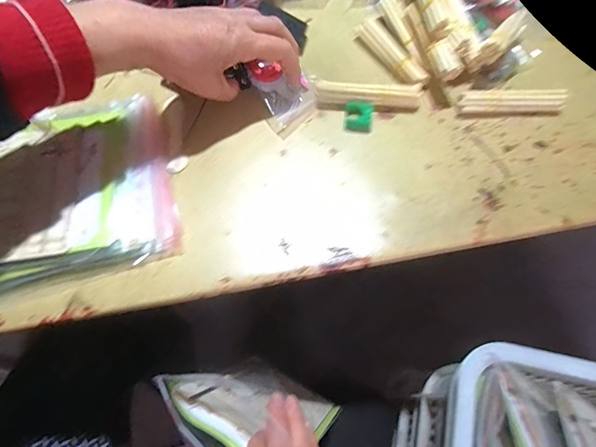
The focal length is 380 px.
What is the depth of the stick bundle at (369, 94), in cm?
38.4
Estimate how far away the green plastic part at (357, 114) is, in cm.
37.5
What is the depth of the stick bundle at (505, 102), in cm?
37.7
